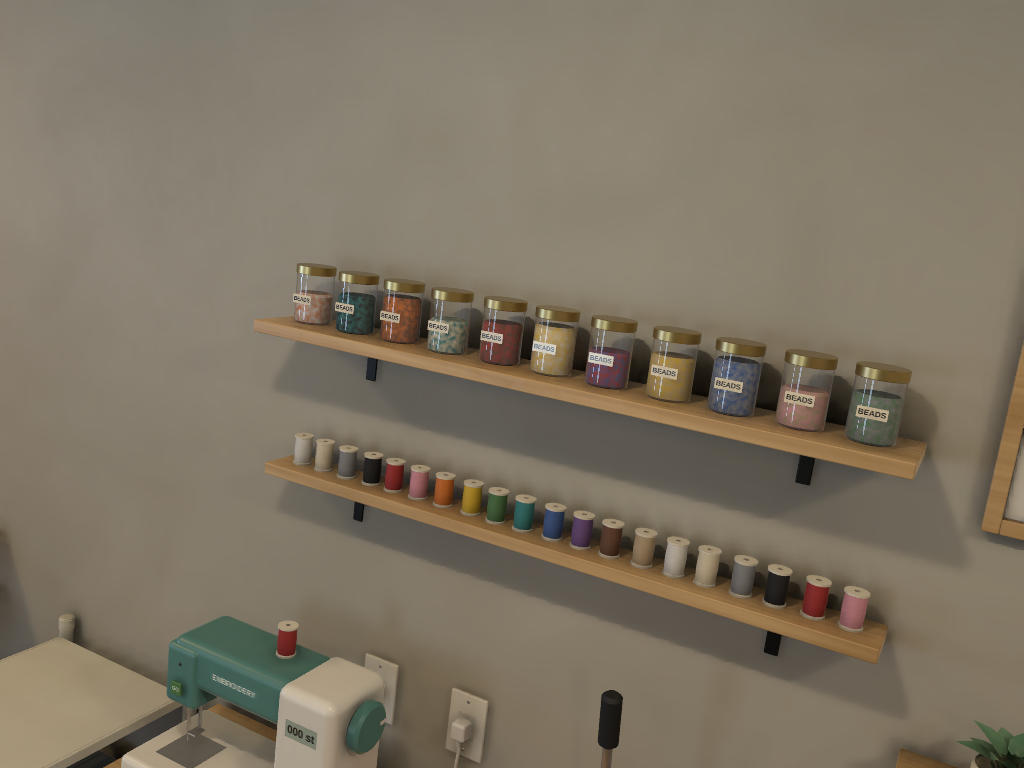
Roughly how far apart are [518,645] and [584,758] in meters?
0.20

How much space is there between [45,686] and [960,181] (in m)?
1.80

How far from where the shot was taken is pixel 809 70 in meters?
1.21

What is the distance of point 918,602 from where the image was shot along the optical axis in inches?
48.13

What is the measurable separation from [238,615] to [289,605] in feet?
0.44

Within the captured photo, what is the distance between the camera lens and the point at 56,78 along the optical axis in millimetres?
1872

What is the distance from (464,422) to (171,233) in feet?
2.32

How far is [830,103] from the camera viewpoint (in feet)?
3.94

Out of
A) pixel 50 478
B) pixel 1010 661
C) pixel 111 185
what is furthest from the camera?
pixel 50 478

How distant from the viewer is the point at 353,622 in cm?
167.6

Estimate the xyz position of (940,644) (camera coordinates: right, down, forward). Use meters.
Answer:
(0.551, 0.335, 1.216)

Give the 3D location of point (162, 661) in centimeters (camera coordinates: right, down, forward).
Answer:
(-71.3, 56.6, 192.8)

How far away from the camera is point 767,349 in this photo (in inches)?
50.22

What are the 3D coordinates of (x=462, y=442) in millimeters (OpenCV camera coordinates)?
(-80, 94, 1523)

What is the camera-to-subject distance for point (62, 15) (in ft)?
6.05

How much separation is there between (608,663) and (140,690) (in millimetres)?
982

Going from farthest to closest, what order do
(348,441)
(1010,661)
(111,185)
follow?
1. (111,185)
2. (348,441)
3. (1010,661)

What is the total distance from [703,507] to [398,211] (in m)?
0.67

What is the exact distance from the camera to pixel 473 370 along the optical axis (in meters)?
1.33

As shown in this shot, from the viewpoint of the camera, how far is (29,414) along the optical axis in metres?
2.04

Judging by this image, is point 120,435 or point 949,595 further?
point 120,435

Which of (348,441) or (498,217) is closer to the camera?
(498,217)

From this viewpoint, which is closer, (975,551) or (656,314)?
(975,551)
